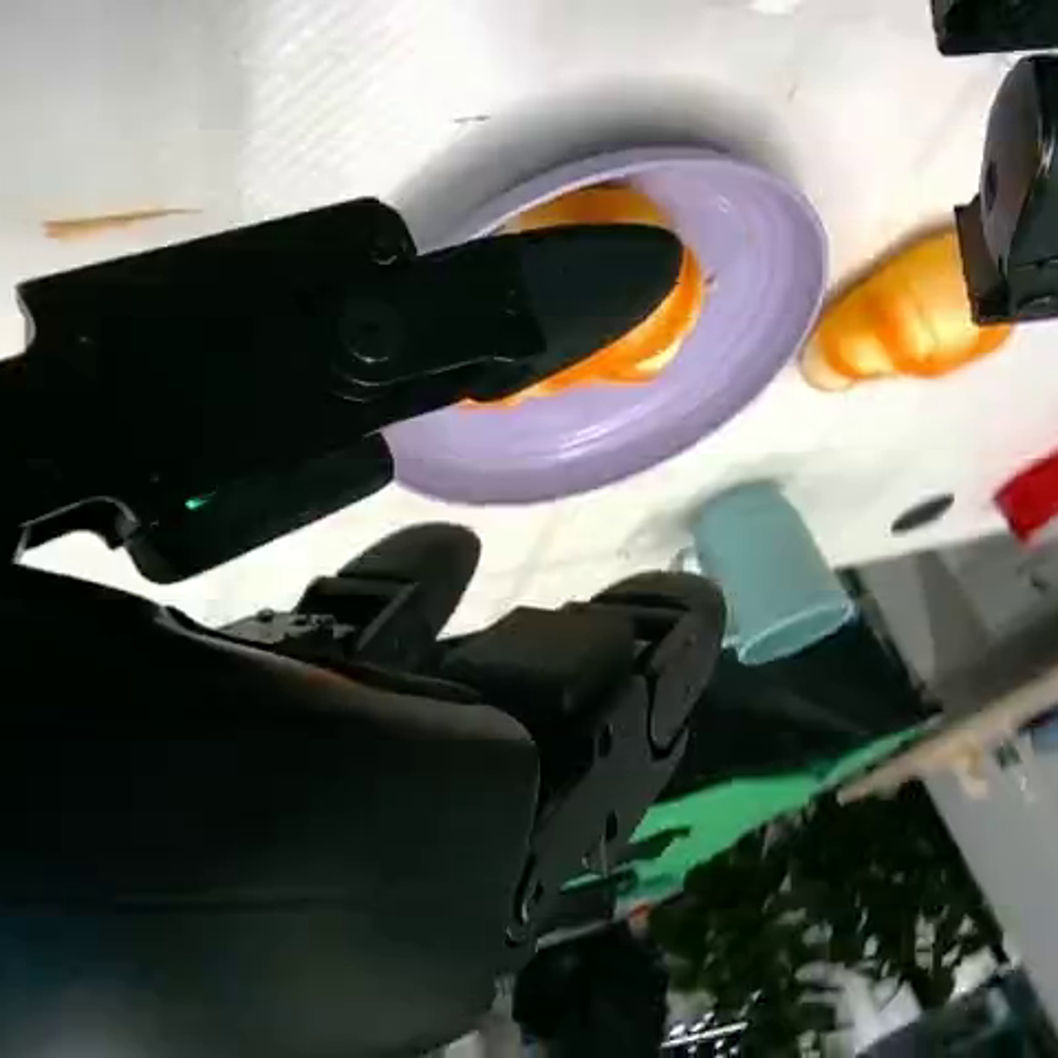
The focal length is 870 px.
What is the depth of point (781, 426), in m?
0.50
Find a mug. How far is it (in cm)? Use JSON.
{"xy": [765, 571], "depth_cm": 52.9}
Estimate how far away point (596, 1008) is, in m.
2.84
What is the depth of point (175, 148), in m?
0.23
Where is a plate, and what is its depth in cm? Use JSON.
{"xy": [741, 307], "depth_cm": 37.7}
